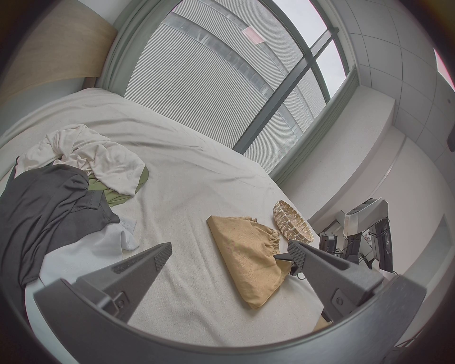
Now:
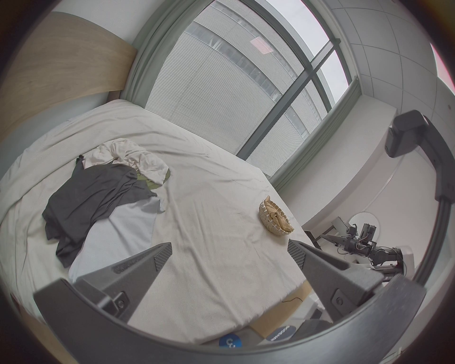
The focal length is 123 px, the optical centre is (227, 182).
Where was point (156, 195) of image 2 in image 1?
[117, 221]
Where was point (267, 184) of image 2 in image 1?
[269, 180]
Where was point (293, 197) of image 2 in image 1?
[294, 192]
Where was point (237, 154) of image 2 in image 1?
[234, 148]
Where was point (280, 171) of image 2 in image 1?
[280, 166]
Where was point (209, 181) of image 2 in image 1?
[208, 183]
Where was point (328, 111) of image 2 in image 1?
[327, 101]
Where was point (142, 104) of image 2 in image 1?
[121, 93]
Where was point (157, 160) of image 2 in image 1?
[127, 155]
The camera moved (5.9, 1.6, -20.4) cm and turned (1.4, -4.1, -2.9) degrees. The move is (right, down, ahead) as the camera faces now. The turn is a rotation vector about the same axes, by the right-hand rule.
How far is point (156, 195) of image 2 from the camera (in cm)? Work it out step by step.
Match in image 1: (117, 221)
Lens distortion: too large to triangulate
Depth ≈ 37.9 cm
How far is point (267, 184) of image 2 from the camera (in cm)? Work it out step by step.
Match in image 1: (269, 180)
Lens distortion: small
Corrected for the turn = (269, 180) rotated by (-1.4, 4.1, 2.9) degrees = (279, 185)
Shift in x = 279 - 267 = 12 px
Pixels from centre = 279 - 227 = 52 px
Depth = (focal length × move right - pixels from centre × move ahead) / shift = (123 × 5.9 - 52 × (-20.4)) / 12 = (725.7 - (-1060.8)) / 12 = 1786.5 / 12 = 148.9 cm
